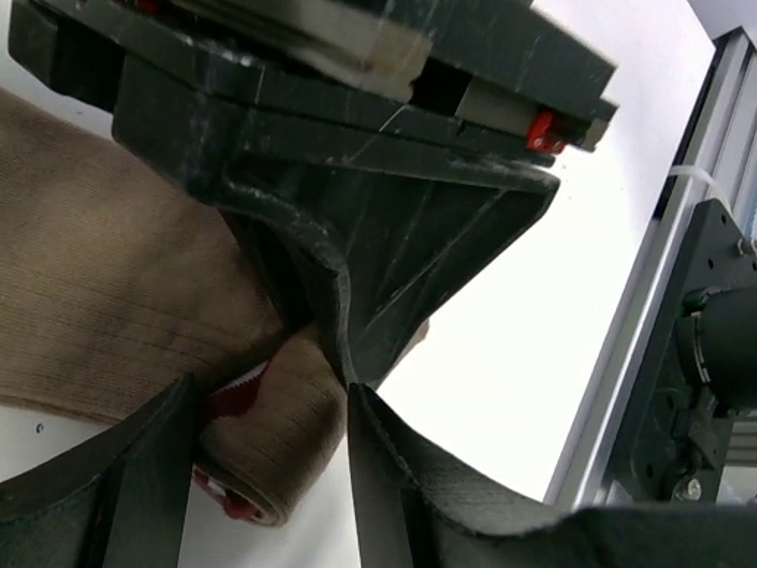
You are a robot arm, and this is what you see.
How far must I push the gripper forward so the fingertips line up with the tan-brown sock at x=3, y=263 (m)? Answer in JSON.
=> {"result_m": 0.025}
